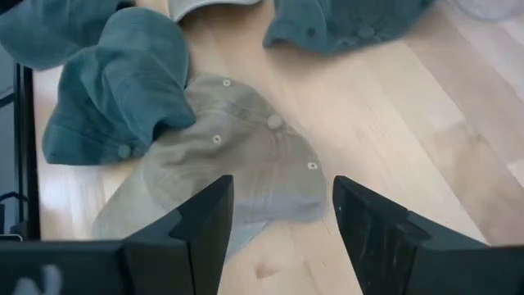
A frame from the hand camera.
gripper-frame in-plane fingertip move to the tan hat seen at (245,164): 2.5 cm to the left, 4.4 cm down
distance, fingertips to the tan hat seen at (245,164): 13.7 cm
